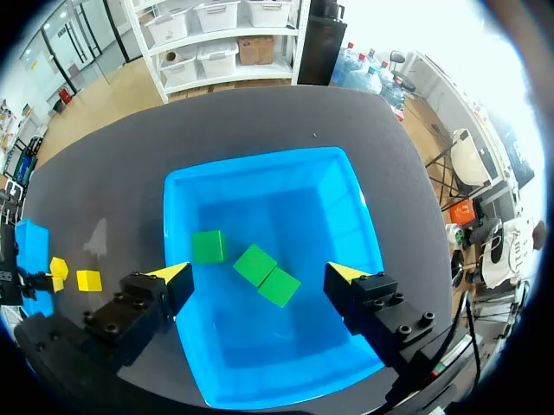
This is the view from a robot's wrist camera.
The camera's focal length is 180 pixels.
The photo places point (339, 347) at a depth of 15.4 cm.
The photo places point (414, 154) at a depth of 25.5 cm.
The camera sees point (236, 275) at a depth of 18.3 cm.
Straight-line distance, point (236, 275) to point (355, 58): 157.8 cm.
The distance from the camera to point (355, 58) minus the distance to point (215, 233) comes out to 77.4 cm.
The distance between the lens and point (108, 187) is 21.8 cm.
